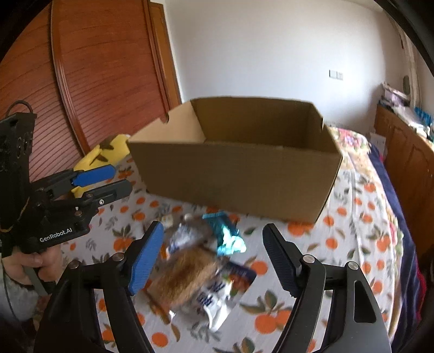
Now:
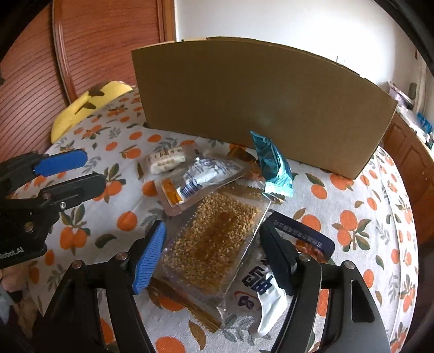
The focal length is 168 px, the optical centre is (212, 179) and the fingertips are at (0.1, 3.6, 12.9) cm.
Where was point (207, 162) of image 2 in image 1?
[185, 229]
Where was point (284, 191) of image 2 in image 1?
[229, 253]
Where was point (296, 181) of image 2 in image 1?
[253, 235]
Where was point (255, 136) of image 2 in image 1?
[207, 218]
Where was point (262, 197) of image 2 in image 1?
[214, 257]
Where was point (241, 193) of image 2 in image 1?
[201, 254]
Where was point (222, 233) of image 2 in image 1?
[185, 275]
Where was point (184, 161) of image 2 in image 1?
[172, 227]
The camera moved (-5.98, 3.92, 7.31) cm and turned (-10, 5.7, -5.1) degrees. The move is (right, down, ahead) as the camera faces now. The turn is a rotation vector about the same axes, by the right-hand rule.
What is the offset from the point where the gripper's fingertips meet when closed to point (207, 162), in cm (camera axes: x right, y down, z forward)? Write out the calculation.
Same point in image 1: (185, 229)
Lens distortion: small
With the camera's turn undone = (185, 229) rotated by (10, -5.7, 5.1) degrees = (166, 196)
Disparity in x = 166 − 207 = -41 px
Pixels from centre = 166 − 212 = -46 px
Depth = (focal length × move right − pixels from centre × move ahead) / disparity = (168 × (-5.98) − (-46) × 7.31) / (-41) = (-1004.64 − (-336.26)) / (-41) = -668.38 / (-41) = 16.3 cm
Right of the camera = (x − centre x) × depth / focal length = (207 − 212) × 16.3 / 168 = -0.5 cm
Down from the camera = (y − centre y) × depth / focal length = (162 − 179) × 16.3 / 168 = -1.6 cm
From the fingertips = (right, down, depth) − fingertips = (-0.5, -1.6, 16.3) − (0.1, 3.6, 12.9) = (-0.6, -5.2, 3.4) cm
Would closing now pinch that exact spot? no
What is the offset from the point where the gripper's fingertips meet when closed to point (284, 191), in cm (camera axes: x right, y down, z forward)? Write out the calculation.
Same point in image 1: (229, 253)
Lens distortion: small
With the camera's turn undone = (229, 253) rotated by (10, -5.7, 5.1) degrees = (207, 220)
Disparity in x = 207 − 284 = -77 px
Pixels from centre = 207 − 212 = -5 px
Depth = (focal length × move right − pixels from centre × move ahead) / disparity = (168 × (-5.98) − (-5) × 7.31) / (-77) = (-1004.64 − (-36.55)) / (-77) = -968.09 / (-77) = 12.6 cm
Right of the camera ≈ 5.8 cm
Down from the camera ≈ 1.0 cm
From the fingertips = (right, down, depth) − fingertips = (5.8, 1.0, 12.6) − (0.1, 3.6, 12.9) = (5.7, -2.6, -0.3) cm
Would closing now pinch that exact spot? no
